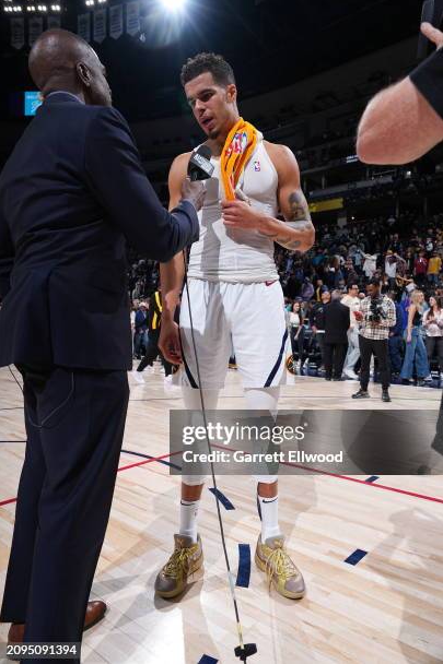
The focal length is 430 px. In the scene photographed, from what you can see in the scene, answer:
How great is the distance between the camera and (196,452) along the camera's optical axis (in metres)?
2.07

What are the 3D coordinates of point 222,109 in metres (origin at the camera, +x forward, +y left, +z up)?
(1.85, 0.00, 0.95)

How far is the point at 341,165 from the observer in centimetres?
2272

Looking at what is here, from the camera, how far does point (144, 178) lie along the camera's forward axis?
1.17m

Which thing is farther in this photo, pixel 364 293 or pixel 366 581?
pixel 364 293

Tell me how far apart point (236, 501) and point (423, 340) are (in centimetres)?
691

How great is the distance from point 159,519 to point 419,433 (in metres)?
2.98

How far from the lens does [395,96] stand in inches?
31.2

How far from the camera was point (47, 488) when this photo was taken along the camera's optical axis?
1.15 metres

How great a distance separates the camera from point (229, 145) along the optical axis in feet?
6.05

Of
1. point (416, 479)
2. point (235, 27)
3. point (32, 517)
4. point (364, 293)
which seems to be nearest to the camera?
point (32, 517)

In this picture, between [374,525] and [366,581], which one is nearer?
[366,581]

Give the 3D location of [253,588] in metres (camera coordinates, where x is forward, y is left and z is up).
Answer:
(1.77, -0.13, -1.05)

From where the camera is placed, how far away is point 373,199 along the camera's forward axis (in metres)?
21.6

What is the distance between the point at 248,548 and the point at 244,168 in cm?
175

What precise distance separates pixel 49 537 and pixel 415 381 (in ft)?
26.4

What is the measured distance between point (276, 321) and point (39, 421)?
1.02 metres

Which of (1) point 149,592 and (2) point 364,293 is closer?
(1) point 149,592

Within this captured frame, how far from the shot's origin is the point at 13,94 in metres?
25.4

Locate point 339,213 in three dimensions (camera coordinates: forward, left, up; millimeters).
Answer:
(25116, -6858, 6891)

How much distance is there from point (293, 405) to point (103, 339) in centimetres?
474

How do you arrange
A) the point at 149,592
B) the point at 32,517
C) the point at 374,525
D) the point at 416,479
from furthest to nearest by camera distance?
the point at 416,479, the point at 374,525, the point at 149,592, the point at 32,517

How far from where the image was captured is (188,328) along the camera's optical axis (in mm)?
1887
